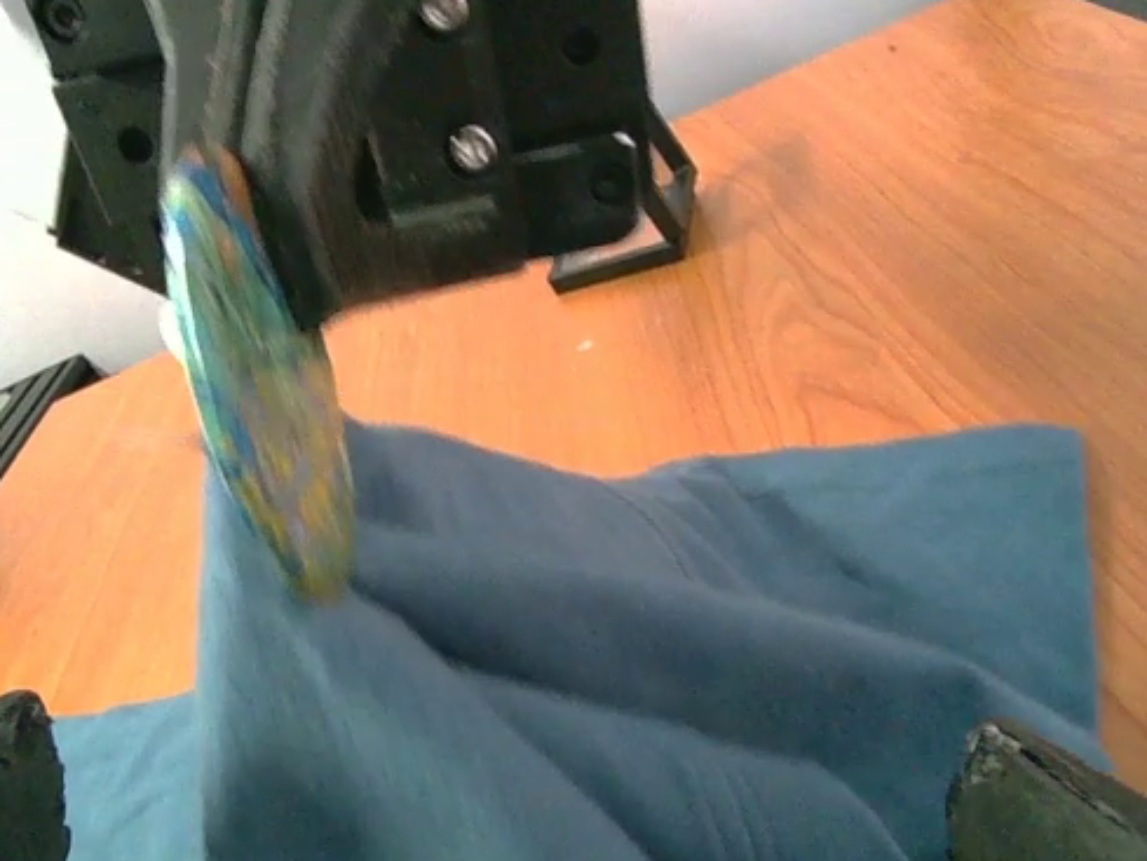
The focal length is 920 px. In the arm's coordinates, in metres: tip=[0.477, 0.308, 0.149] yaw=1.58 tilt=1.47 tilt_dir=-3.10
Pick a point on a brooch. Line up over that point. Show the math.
Brooch: at (261, 411)
Going straight down, the gripper lands at: (508, 742)
Gap right in the image: about -0.005 m
Gap up in the image: about 0.005 m
Image right, in the arm's axes = (cos(yaw), sin(yaw)) = (cos(1.58), sin(1.58)) = (-0.009, 1.000)
Image up, in the arm's axes = (-sin(yaw), cos(yaw)) = (-1.000, -0.009)
Move = gap right * image right + gap up * image up = -0.005 * (-0.009, 1.000) + 0.005 * (-1.000, -0.009) = (-0.005, -0.005) m
Target = tip + move = (0.477, 0.308) + (-0.005, -0.005) = (0.472, 0.303) m
Distance to move = sqrt((-0.005)^2 + (-0.005)^2) = 0.007 m
Lined up before moving (within 0.02 m)? 0.007 < 0.02, so yes
